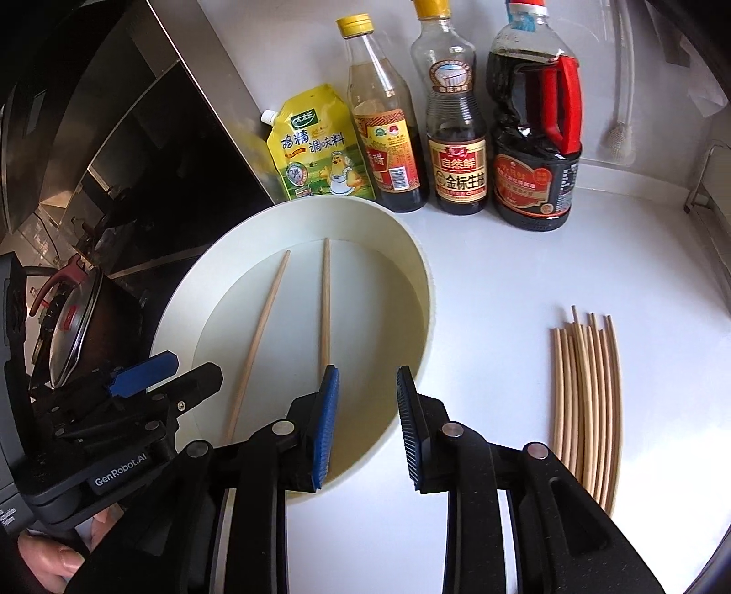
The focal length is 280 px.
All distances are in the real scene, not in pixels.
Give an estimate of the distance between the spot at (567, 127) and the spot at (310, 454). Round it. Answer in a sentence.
Between the spot at (567, 127) and the spot at (310, 454), the distance is 29 cm.

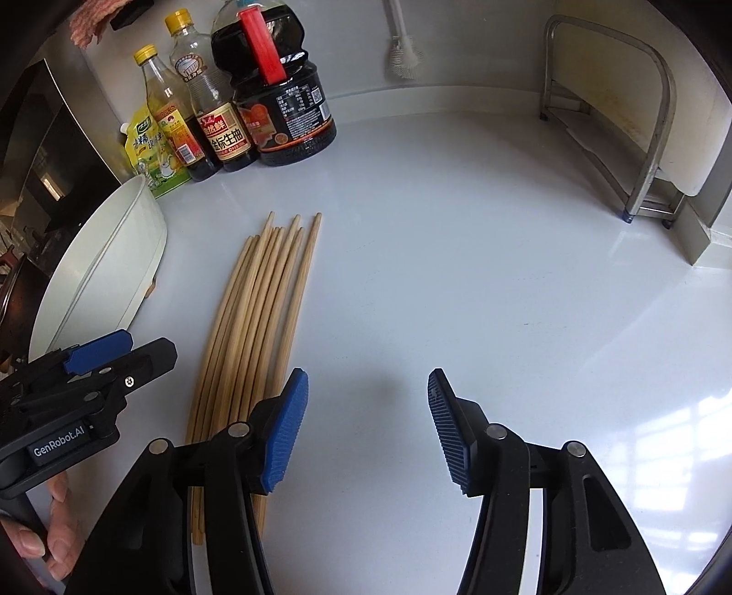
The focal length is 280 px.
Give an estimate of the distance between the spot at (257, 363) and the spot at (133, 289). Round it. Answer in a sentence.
Between the spot at (257, 363) and the spot at (133, 289), the distance is 17 cm.

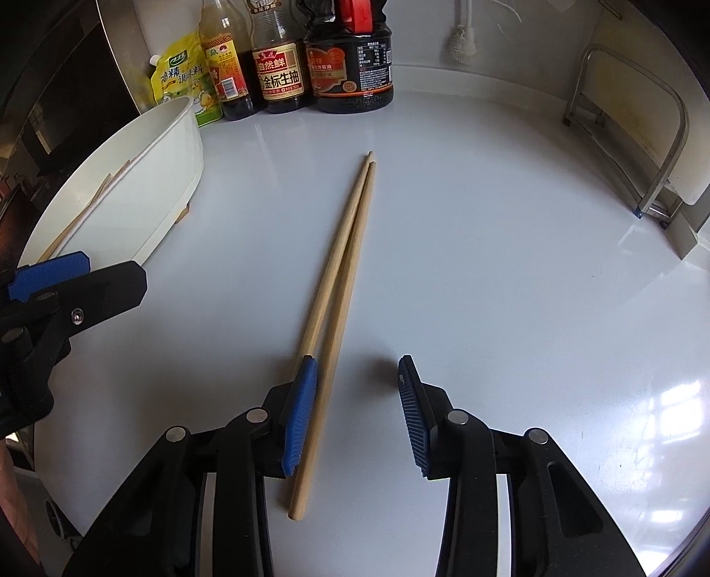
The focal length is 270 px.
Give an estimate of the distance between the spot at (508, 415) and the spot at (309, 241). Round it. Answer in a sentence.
Between the spot at (508, 415) and the spot at (309, 241), the distance is 15 cm.

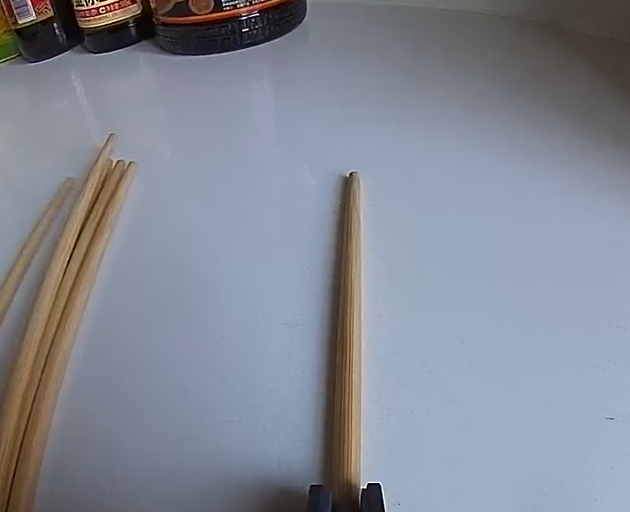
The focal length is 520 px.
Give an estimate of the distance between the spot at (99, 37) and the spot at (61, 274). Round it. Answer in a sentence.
Between the spot at (99, 37) and the spot at (61, 274), the distance is 23 cm.

